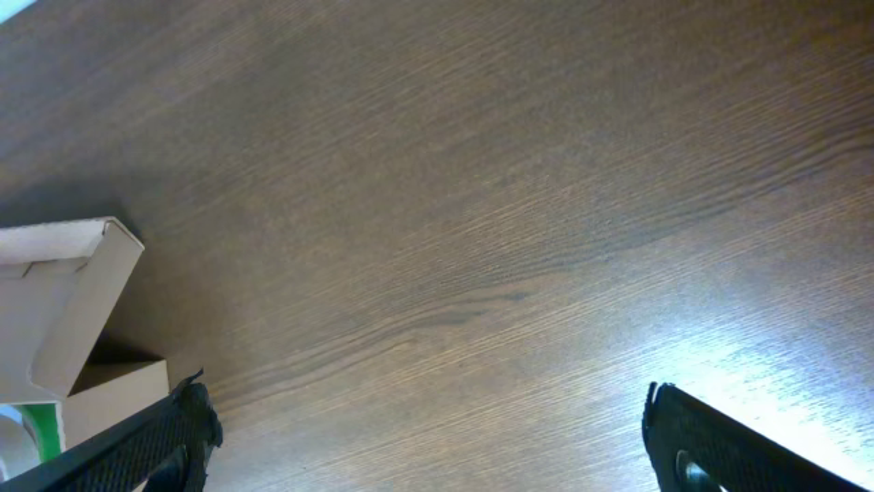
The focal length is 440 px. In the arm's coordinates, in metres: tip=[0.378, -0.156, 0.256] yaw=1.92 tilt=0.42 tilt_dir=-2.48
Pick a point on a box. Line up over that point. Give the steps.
Box: at (68, 260)
Spot straight below the gripper: (478, 278)
Error right in the picture ≈ -0.352 m
Error up in the picture ≈ 0.010 m
Picture right, in the arm's axes = (cos(yaw), sin(yaw)) = (cos(1.92), sin(1.92)) = (-0.342, 0.940)
Picture up, in the arm's axes = (-sin(yaw), cos(yaw)) = (-0.940, -0.342)
Move = error right × picture right + error up × picture up = -0.352 × (-0.342, 0.940) + 0.010 × (-0.940, -0.342) = (0.111, -0.334) m
New position = tip + move = (0.378, -0.156) + (0.111, -0.334) = (0.489, -0.490) m
Length of the move = √(0.111² + (-0.334)²) = 0.352 m
Already lined up (within 0.02 m)? 0.352 ≥ 0.02, so no
